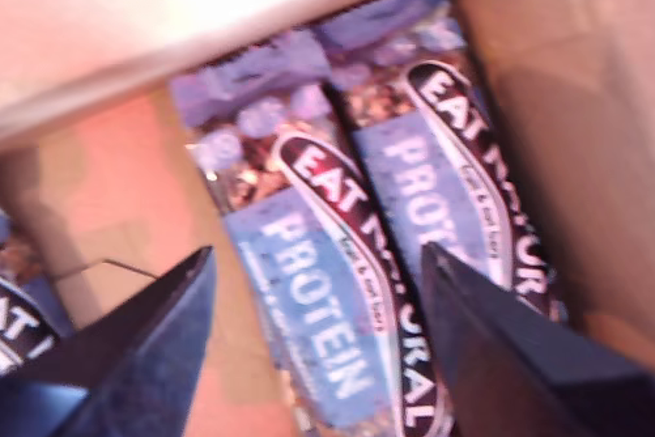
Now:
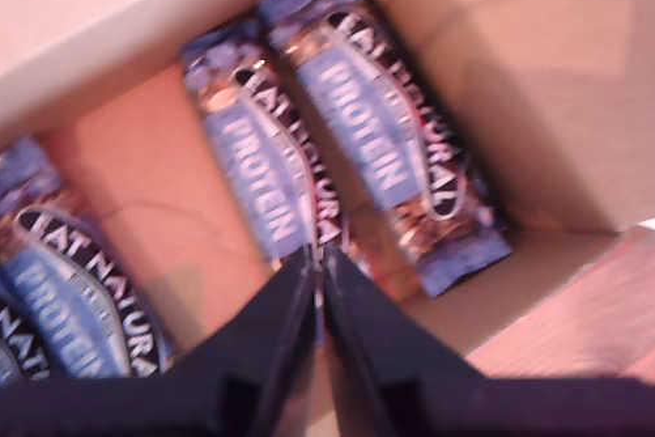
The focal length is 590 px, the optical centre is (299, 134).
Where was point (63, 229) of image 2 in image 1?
[2, 303]
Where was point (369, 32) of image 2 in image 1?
[463, 102]
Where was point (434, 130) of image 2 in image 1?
[529, 248]
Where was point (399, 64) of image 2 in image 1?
[495, 151]
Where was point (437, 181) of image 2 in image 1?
hidden
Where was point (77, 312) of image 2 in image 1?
hidden
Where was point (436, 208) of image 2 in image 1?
hidden
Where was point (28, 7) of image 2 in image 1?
out of view
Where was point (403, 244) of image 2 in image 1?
hidden
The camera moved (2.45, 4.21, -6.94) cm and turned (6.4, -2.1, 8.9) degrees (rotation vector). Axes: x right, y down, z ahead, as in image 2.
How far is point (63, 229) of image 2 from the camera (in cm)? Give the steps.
Same point in image 1: (2, 303)
Lens distortion: small
With the camera's turn undone = (2, 303) rotated by (-6.4, 2.1, -8.9) degrees = (52, 417)
Parallax in y = 417 - 229 = 188 px
Pixels from centre = 417 - 134 = 283 px
Depth = (focal length * move down - pixels from centre * move ahead) / parallax = (590 * 4.21 - 283 * (-6.94)) / 188 = (2483.9 - (-1964.02)) / 188 = 4447.92 / 188 = 23.7 cm
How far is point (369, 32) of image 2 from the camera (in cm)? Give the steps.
Same point in image 1: (463, 102)
Lens distortion: small
With the camera's turn undone = (463, 102) rotated by (-6.4, 2.1, -8.9) degrees = (484, 141)
Parallax in x = 484 - 369 = 115 px
Pixels from centre = 484 - 299 = 185 px
Depth = (focal length * move right - pixels from centre * move ahead) / parallax = (590 * 2.45 - 185 * (-6.94)) / 115 = (1445.5 - (-1283.9)) / 115 = 2729.4 / 115 = 23.7 cm
